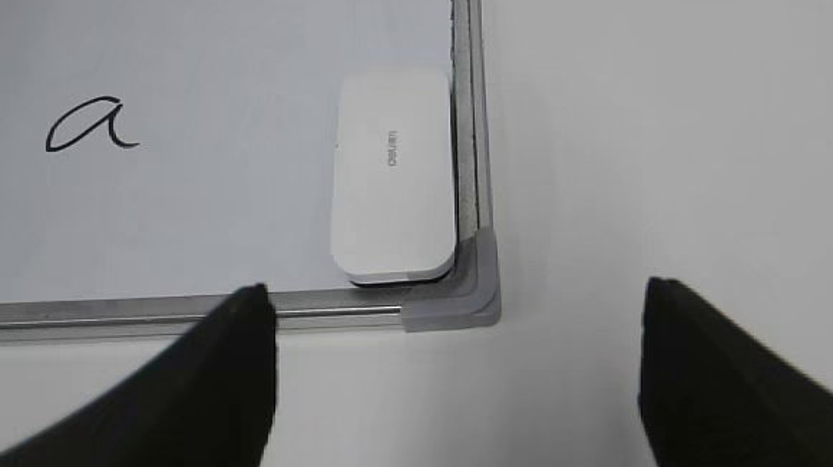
(1) How broad is the white plastic rounded-rectangle eraser? Report lengths in metres.
Solution: 0.060 m
(2) Tell me the distance from the viewpoint to the white plastic rounded-rectangle eraser. Report lengths in metres.
Solution: 0.345 m
